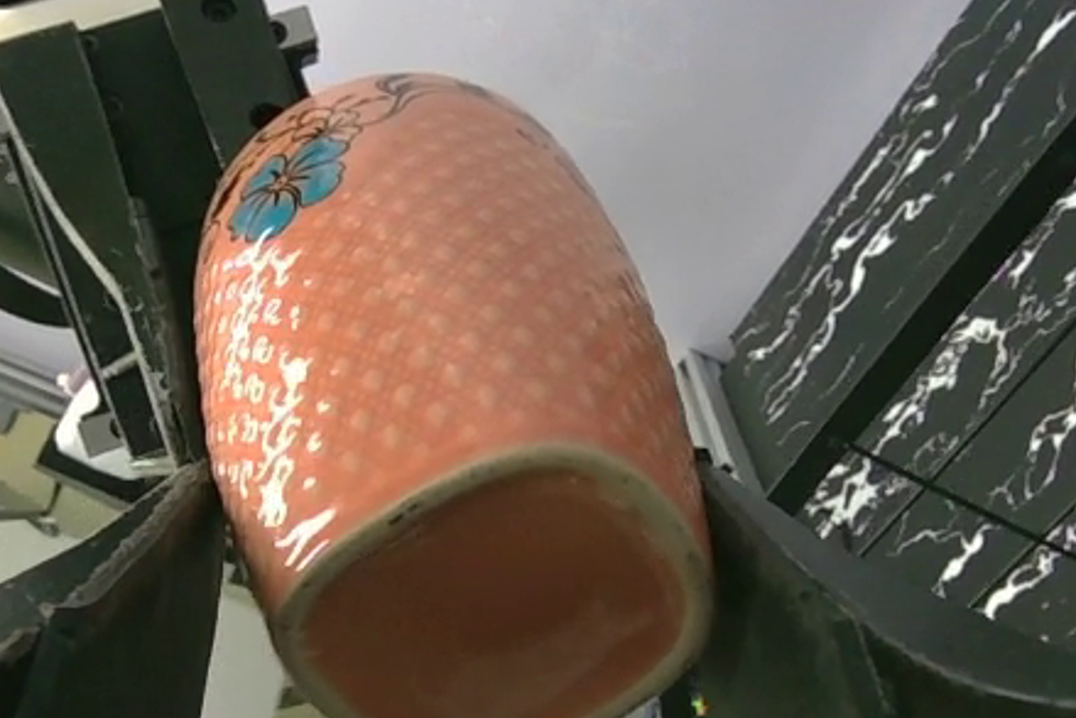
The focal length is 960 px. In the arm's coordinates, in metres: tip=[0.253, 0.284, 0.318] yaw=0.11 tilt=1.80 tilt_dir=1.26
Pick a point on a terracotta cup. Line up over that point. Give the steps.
Terracotta cup: pixel (449, 447)
Spot straight below the gripper: (456, 478)
Gap right in the image ≈ 0.021 m
Gap up in the image ≈ -0.036 m (measured parallel to the ground, though from here the point appears above the landing spot)
Image right, in the arm's axes = (cos(yaw), sin(yaw)) = (cos(0.11), sin(0.11)) = (0.994, 0.110)
Image up, in the arm's axes = (-sin(yaw), cos(yaw)) = (-0.110, 0.994)
Move = gap right * image right + gap up * image up = 0.021 * (0.994, 0.110) + (-0.036) * (-0.110, 0.994) = (0.025, -0.033) m
Goal = tip + move = (0.253, 0.284) + (0.025, -0.033) = (0.278, 0.251) m
Distance to move = sqrt(0.025^2 + (-0.033)^2) = 0.041 m
Lined up before the move (within 0.02 m)? 0.041 >= 0.02, so no
